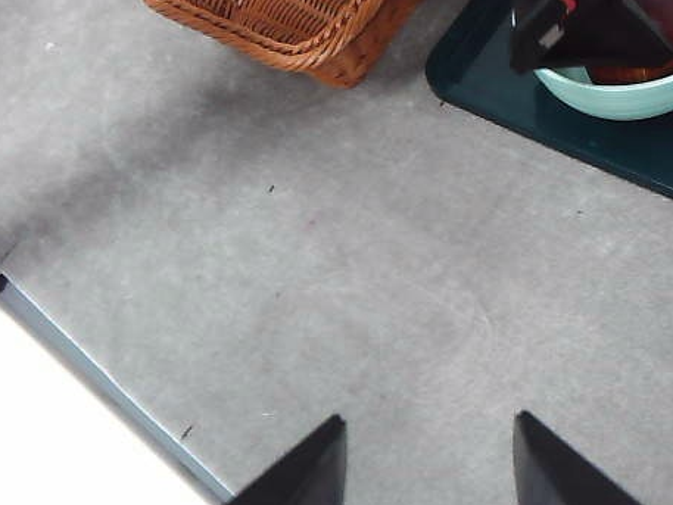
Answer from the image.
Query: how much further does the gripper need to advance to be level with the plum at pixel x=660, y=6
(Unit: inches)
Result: Still 9.3 inches.
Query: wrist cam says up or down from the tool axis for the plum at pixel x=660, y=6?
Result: Go up to aim at the plum at pixel x=660, y=6.
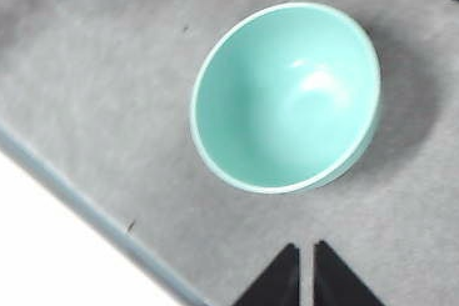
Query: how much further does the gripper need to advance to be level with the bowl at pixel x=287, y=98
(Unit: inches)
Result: Still 10.3 inches.
